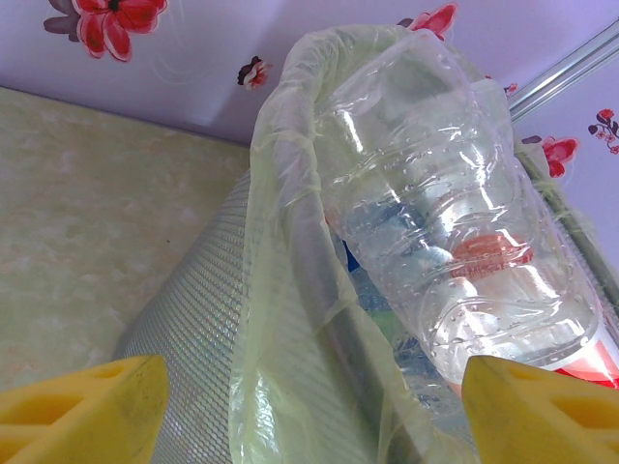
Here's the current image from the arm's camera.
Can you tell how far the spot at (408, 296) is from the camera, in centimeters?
22.0cm
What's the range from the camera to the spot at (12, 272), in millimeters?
284mm
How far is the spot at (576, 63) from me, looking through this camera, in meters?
0.592m
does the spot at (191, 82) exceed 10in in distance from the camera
yes
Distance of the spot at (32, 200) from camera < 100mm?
no
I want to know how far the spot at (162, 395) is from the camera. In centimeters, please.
9.2cm
